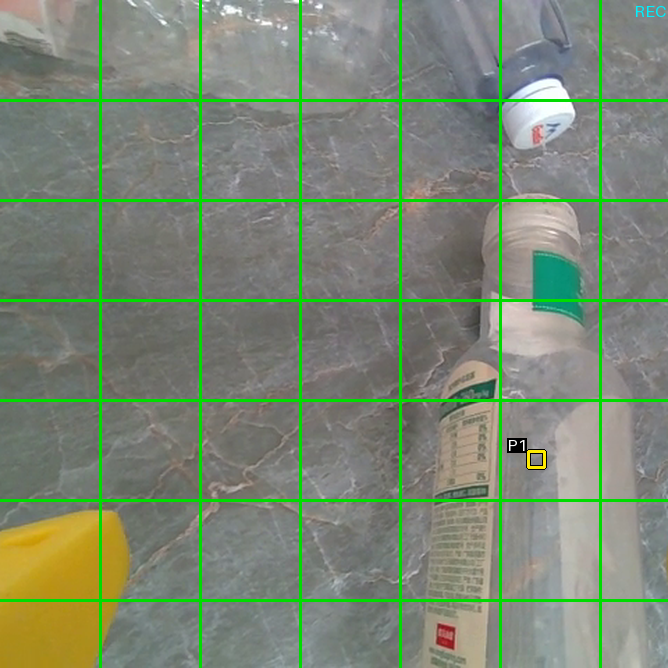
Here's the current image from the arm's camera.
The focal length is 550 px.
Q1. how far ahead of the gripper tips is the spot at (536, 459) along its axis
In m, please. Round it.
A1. 0.07 metres

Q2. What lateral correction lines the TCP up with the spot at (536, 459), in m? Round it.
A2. right by 0.04 metres

